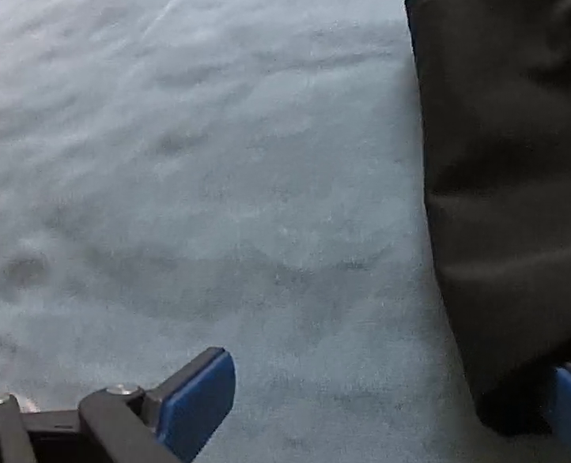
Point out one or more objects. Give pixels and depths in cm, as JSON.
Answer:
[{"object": "blue bedspread", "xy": [155, 65], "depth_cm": 36.3}]

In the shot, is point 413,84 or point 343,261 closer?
point 343,261

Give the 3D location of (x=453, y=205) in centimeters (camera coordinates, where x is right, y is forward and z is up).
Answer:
(5.5, 19.0, 0.9)

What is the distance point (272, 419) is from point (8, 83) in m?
0.391

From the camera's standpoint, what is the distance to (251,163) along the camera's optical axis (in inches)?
10.59

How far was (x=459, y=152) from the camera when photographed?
201 mm

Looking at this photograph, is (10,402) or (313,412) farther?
(313,412)

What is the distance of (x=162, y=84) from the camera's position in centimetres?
34.5

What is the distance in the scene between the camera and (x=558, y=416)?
119mm

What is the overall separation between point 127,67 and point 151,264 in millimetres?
181

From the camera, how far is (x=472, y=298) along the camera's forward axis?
163 mm

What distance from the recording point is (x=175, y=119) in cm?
31.4

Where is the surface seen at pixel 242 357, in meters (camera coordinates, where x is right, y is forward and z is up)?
(-0.016, 0.206, -0.044)

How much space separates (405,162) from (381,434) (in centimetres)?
11.4

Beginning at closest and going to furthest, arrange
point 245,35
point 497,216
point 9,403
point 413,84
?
1. point 9,403
2. point 497,216
3. point 413,84
4. point 245,35

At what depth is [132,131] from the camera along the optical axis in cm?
32.2

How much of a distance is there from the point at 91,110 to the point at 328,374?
249mm

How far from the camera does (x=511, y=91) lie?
8.01 inches
